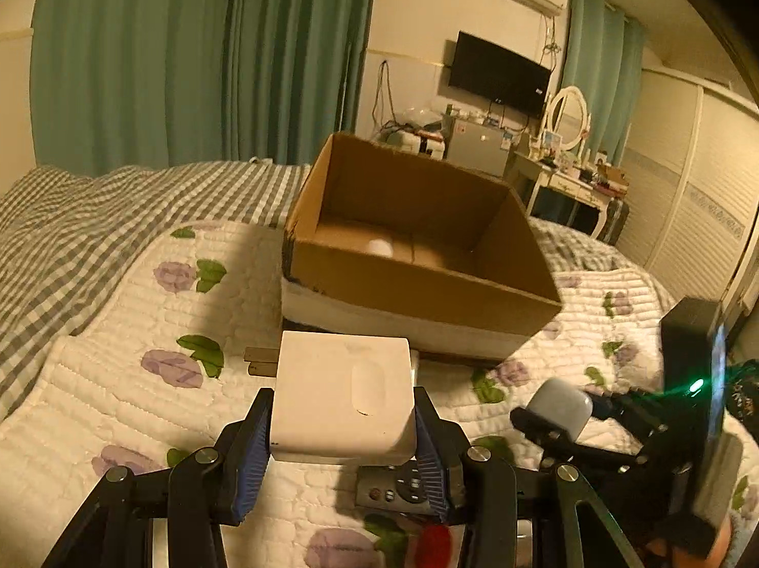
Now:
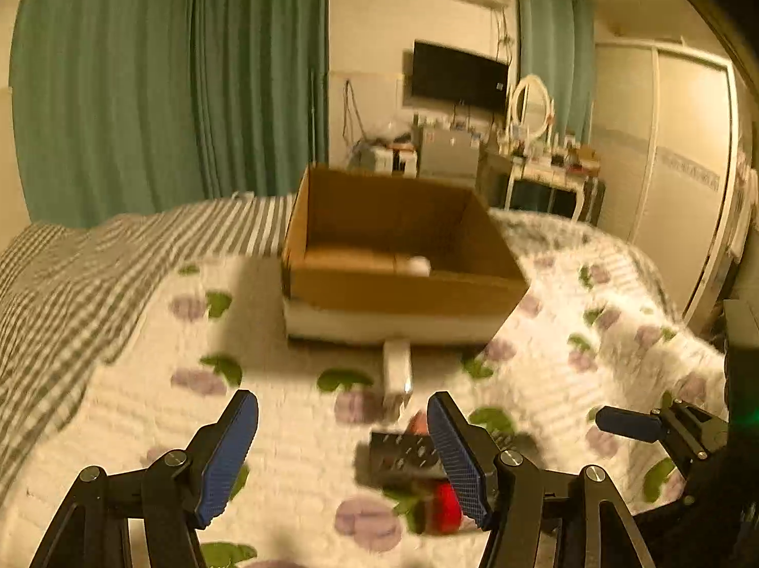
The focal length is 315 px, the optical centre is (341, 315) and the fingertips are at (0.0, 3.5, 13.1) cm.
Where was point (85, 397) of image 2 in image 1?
[42, 374]
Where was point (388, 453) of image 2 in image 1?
[377, 483]
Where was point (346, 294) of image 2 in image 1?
[354, 282]
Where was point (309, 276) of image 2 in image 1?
[315, 256]
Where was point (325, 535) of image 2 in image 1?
out of view
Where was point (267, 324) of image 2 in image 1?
[260, 306]
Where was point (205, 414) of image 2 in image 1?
[173, 409]
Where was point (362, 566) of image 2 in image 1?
out of view
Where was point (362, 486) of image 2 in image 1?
[342, 516]
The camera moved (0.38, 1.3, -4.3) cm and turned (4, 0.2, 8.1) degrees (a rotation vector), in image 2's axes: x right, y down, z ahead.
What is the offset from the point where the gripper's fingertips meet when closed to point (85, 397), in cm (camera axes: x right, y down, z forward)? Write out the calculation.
Match in image 1: (42, 374)
Lens distortion: too large to triangulate
Estimated depth ≈ 16.6 cm
Right of the camera ≈ -18.6 cm
Down from the camera ≈ 5.9 cm
Offset = (right, down, depth) − fingertips = (-18.6, 5.9, 16.6) − (0.0, 3.5, 13.1) = (-18.6, 2.4, 3.5) cm
If I closed now, would that point be between the fingertips? no
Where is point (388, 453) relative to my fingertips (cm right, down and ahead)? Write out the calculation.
Match in image 1: (377, 483)
Lens distortion: too large to triangulate
Estimated depth ≈ 21.4 cm
Right of the camera ≈ 3.4 cm
Down from the camera ≈ 10.1 cm
Offset = (right, down, depth) − fingertips = (3.4, 10.1, 21.4) − (0.0, 3.5, 13.1) = (3.4, 6.6, 8.3) cm
If I closed now, would that point be between the fingertips? no
